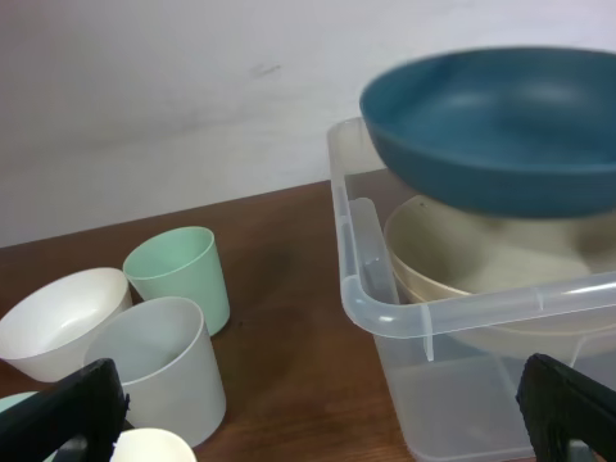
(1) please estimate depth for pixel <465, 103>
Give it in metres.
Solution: 0.31 metres, roughly.
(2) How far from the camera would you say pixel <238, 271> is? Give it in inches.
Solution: About 18 inches.
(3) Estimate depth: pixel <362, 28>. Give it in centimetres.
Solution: Roughly 53 centimetres from the viewpoint.
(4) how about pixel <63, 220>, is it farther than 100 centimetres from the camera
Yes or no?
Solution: No
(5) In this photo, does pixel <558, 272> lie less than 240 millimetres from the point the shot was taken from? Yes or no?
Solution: No
